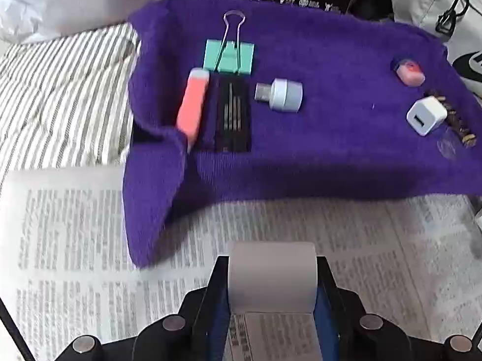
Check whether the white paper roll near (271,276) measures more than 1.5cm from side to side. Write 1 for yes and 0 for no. 1
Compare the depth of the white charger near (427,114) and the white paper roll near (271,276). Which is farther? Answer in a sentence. That would be the white charger.
